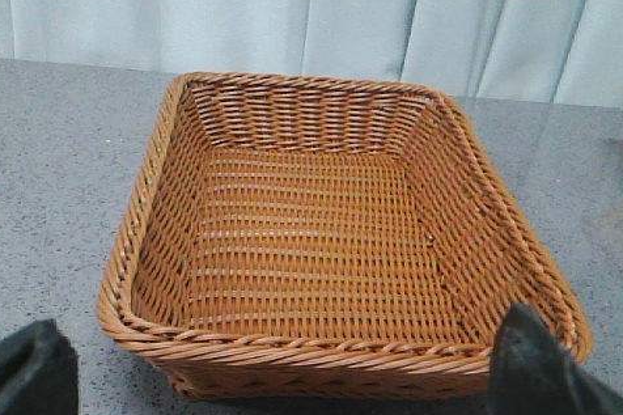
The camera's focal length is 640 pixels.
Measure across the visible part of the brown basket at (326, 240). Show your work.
Actual span ≈ 24.0 cm
Opposite edges: (118, 235), (534, 235)
Span in the image = 534 - 118 = 416 px
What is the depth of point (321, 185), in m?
0.524
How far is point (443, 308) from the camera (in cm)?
41.0
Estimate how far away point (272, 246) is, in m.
0.447
